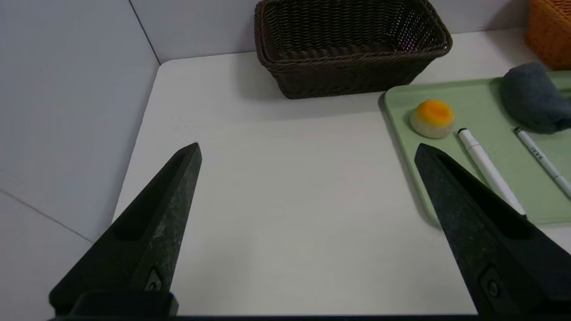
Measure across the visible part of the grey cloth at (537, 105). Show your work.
Physical size: about 11.4 cm
Endpoints: (510, 69), (557, 131)
Size in the image = sqrt((557 - 510)^2 + (131 - 69)^2) = 78 px
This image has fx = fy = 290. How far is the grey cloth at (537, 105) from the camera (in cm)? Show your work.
Distance from the camera = focal length * physical size / size in the image = 290 * 11.4 / 78 = 42.4 cm
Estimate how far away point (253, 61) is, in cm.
58.7
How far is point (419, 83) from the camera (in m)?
0.515
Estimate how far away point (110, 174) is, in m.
0.423
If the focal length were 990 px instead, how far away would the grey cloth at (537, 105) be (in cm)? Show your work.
Distance from the camera = focal length * physical size / size in the image = 990 * 11.4 / 78 = 144.7 cm
